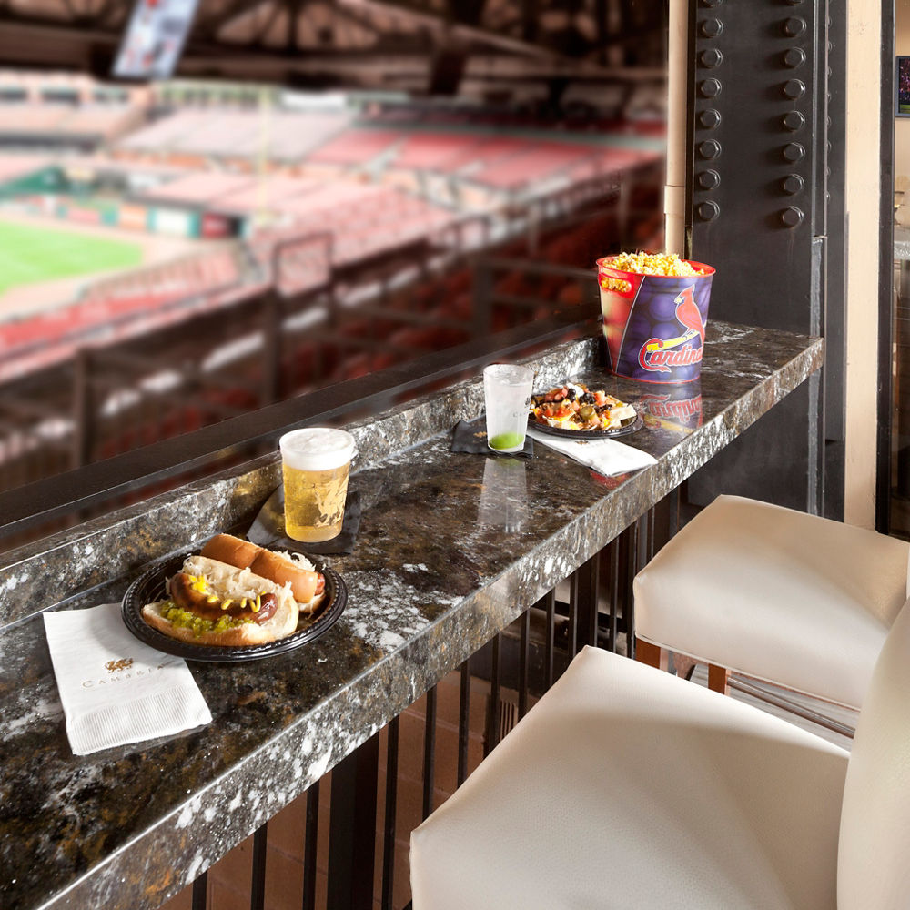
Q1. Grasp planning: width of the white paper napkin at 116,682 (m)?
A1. Around 0.12 meters, I'd say.

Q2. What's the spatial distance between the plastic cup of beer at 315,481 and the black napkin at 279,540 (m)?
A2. Just about 0.09 meters.

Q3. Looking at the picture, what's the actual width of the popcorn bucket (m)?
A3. I'd estimate 0.23 meters.

